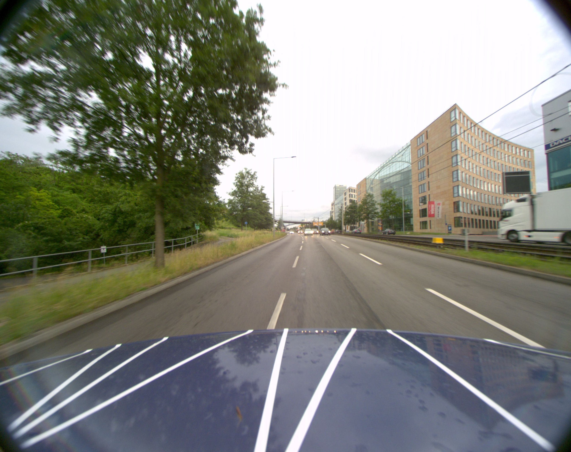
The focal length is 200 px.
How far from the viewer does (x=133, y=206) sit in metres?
18.0

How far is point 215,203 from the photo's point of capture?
21.8 meters

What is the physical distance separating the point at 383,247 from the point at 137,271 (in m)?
13.4

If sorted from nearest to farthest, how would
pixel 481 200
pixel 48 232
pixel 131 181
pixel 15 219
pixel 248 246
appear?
pixel 131 181, pixel 248 246, pixel 48 232, pixel 15 219, pixel 481 200

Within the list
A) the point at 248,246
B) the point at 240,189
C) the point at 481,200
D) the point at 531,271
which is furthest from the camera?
the point at 481,200

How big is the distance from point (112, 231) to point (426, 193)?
6636cm

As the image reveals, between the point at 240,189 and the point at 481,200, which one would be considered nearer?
the point at 240,189

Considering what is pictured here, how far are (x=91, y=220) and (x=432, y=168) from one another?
224ft

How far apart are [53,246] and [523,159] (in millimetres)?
112185

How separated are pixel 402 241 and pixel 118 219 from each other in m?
26.7

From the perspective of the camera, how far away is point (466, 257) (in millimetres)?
8018

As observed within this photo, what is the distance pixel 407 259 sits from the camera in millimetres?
9052

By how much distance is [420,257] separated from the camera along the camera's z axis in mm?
9443

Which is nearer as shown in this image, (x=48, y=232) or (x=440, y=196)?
(x=48, y=232)

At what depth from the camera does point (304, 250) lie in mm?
13981

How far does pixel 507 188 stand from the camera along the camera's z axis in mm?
21965

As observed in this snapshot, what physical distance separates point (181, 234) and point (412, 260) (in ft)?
60.5

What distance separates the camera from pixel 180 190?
6.96m

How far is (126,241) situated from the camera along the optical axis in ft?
74.4

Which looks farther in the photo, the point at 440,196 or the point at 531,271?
the point at 440,196

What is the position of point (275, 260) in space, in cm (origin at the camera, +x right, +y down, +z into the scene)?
(-55, 164, 1024)

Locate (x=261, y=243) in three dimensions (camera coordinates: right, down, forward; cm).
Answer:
(-222, 133, 1764)

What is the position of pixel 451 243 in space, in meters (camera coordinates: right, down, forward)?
(12.36, 1.10, 15.02)
